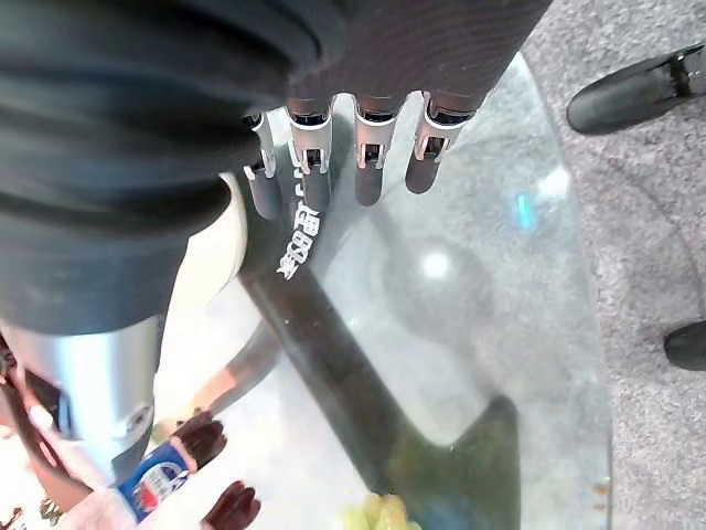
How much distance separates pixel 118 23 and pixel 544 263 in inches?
9.82

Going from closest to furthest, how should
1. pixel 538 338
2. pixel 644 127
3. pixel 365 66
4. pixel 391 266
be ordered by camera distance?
pixel 365 66
pixel 538 338
pixel 391 266
pixel 644 127

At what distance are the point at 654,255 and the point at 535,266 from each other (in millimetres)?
418

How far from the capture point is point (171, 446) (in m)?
0.467

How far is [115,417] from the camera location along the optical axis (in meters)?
0.065

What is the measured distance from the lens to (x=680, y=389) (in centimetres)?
52.7

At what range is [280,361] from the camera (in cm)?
39.4

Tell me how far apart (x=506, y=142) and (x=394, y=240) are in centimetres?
9.8

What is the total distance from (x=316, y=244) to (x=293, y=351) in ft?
0.424

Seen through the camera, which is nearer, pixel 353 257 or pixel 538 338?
pixel 538 338

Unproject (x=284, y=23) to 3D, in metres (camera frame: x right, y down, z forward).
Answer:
(-0.007, -0.036, 0.049)

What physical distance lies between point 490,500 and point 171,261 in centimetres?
34.5

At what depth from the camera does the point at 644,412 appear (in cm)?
56.1

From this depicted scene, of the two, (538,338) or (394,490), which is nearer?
(538,338)

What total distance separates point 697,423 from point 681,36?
1.790 feet

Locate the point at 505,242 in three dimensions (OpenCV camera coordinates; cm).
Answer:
(11.5, -2.8, 23.7)

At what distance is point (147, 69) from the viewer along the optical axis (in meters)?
0.041

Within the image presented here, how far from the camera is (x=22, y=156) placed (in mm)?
40

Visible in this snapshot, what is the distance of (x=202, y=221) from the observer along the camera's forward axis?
0.203 feet

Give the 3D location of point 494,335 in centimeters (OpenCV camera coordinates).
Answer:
(11.7, 3.8, 25.8)

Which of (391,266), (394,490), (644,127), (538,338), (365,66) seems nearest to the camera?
(365,66)

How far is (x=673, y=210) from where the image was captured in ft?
1.550

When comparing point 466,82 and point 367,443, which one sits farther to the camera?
point 367,443
